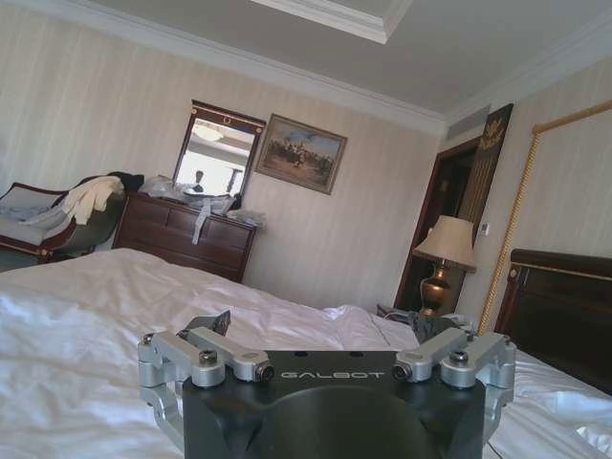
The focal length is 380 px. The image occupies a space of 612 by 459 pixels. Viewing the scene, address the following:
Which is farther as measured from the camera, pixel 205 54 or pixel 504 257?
pixel 205 54

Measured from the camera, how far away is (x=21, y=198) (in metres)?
3.487

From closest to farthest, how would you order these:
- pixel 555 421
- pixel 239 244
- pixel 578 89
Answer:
pixel 555 421
pixel 578 89
pixel 239 244

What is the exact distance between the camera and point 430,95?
354.2 cm

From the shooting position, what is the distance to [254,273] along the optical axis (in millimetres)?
3835

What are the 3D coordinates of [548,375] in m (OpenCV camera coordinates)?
(0.956, 0.556, 1.435)

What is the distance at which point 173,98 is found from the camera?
373.3 centimetres

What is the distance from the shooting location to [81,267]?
1328mm

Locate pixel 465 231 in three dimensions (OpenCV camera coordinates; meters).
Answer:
(1.092, -0.001, 2.490)

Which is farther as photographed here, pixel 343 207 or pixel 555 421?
pixel 343 207

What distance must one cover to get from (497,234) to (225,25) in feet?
9.283

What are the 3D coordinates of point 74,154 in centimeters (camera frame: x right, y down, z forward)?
(-225.0, -76.9, 367.5)

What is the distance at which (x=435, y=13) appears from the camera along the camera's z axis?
236.9 cm

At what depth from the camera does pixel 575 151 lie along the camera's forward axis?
1999 millimetres

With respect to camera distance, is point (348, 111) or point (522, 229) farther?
point (348, 111)

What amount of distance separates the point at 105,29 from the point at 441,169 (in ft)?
11.931

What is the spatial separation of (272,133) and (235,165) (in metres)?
0.496

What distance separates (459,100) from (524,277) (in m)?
2.108

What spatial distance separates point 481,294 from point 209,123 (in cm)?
285.5

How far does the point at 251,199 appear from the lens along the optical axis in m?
3.813

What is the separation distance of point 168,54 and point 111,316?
11.630 ft

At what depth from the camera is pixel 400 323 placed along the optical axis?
5.769ft

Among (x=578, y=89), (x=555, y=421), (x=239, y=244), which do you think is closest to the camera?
(x=555, y=421)
